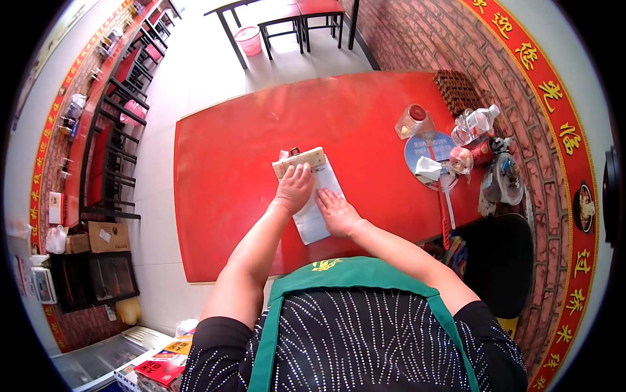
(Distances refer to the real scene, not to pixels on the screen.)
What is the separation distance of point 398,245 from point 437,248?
54.6 cm

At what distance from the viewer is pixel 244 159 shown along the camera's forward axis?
22.71 inches

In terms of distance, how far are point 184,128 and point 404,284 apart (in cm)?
80.9

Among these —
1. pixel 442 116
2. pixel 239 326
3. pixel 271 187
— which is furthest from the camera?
pixel 442 116

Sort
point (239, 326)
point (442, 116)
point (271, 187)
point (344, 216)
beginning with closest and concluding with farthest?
point (239, 326) < point (344, 216) < point (271, 187) < point (442, 116)

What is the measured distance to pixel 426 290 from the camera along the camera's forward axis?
19.1 cm

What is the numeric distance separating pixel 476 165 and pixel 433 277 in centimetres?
92.0

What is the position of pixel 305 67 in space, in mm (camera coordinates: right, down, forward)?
(-59, -1165, 1553)

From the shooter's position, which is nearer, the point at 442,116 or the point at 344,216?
the point at 344,216

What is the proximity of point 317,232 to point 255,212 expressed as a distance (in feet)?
0.61

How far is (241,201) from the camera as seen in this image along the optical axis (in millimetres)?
557

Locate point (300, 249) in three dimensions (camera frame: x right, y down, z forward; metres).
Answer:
(-0.031, 0.142, 0.533)

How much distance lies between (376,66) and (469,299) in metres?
1.82

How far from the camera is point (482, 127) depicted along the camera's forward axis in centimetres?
42.7

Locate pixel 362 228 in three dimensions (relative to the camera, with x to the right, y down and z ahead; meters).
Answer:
(0.110, 0.070, 0.423)

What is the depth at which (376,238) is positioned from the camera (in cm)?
38.9

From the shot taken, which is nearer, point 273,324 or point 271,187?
point 273,324

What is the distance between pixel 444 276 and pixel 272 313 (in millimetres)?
256

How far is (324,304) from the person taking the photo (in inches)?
7.28

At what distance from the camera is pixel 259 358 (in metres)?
0.13

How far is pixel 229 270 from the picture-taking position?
257mm

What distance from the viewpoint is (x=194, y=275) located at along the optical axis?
53.4 cm

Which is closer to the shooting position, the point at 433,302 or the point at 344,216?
the point at 433,302
